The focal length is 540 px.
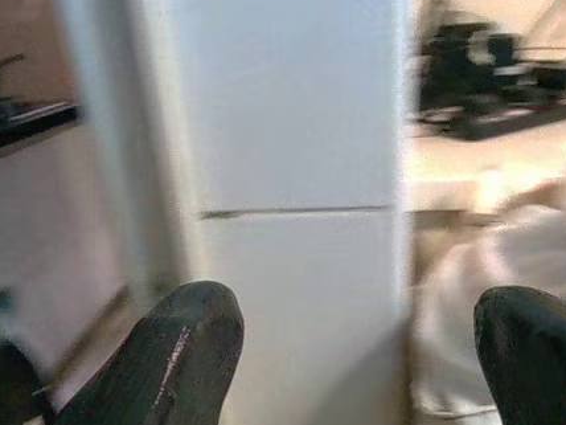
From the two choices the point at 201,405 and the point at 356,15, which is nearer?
the point at 201,405

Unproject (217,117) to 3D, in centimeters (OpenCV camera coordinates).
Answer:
(-3.7, -5.3, 31.4)

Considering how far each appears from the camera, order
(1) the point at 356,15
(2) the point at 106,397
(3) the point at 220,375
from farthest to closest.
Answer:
(1) the point at 356,15, (3) the point at 220,375, (2) the point at 106,397

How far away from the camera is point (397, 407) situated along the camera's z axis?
1.236 ft

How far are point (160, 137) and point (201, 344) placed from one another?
251 millimetres

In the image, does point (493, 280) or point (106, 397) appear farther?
point (493, 280)

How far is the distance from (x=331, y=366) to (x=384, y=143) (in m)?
0.16

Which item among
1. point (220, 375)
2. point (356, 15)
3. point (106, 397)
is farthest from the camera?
point (356, 15)

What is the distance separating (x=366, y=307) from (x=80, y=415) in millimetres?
305

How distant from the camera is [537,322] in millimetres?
76

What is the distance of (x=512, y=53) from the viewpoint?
2.749 ft

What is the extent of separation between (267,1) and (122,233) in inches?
6.35

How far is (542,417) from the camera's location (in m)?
0.07

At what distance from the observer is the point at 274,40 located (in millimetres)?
298

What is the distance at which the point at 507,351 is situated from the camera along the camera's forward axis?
8.5cm

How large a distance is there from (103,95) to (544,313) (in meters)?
0.28

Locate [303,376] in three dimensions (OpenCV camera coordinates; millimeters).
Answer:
(15, 119, 376)

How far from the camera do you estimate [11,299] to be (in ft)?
0.89

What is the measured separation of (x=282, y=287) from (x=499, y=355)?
0.874 ft

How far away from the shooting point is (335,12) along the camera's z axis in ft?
0.95

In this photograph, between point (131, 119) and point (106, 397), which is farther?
point (131, 119)

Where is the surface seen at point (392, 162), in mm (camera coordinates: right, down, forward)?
(65, -29, 317)

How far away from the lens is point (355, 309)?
13.94 inches
